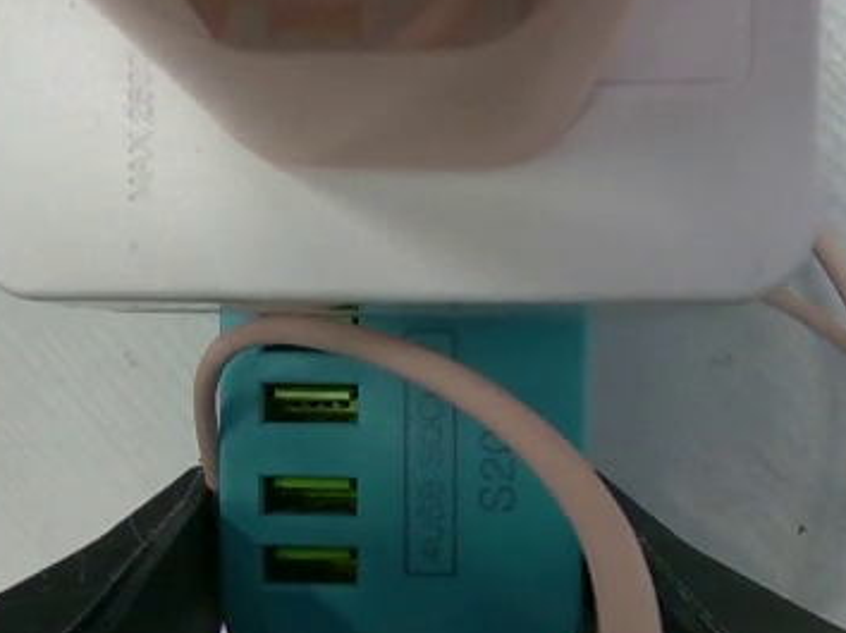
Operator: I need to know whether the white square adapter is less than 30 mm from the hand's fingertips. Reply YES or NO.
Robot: NO.
